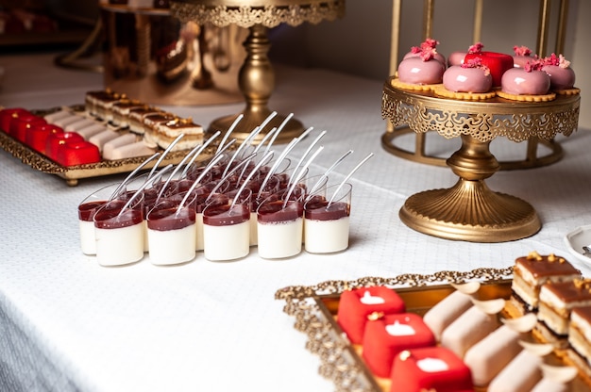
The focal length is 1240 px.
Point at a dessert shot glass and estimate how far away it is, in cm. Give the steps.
Pixel: (120, 231)
Edge pixels: (112, 265), (137, 191)
Apparent size = sqrt((137 - 112)^2 + (265 - 191)^2) = 78 px
Real size ≈ 7.6 cm
Distance from the camera = focal length * real size / apparent size = 1240 * 7.6 / 78 = 120.8 cm
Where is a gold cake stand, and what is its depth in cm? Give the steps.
Pixel: (476, 160)
Edge pixels: (446, 237), (498, 98)
Apparent size = sqrt((498 - 446)^2 + (237 - 98)^2) = 148 px
Real size ≈ 16.0 cm
Distance from the camera = focal length * real size / apparent size = 1240 * 16.0 / 148 = 134.1 cm
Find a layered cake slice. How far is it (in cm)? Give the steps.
Pixel: (537, 277)
Edge pixels: (511, 297), (565, 259)
Apparent size = sqrt((565 - 511)^2 + (297 - 259)^2) = 66 px
Real size ≈ 5.7 cm
Distance from the camera = focal length * real size / apparent size = 1240 * 5.7 / 66 = 107.1 cm
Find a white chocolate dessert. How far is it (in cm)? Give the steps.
Pixel: (498, 349)
Edge pixels: (472, 380), (532, 314)
Apparent size = sqrt((532 - 472)^2 + (380 - 314)^2) = 89 px
Real size ≈ 7.0 cm
Distance from the camera = focal length * real size / apparent size = 1240 * 7.0 / 89 = 97.5 cm
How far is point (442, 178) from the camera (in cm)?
158.9
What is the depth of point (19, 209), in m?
1.43
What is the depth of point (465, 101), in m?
1.25
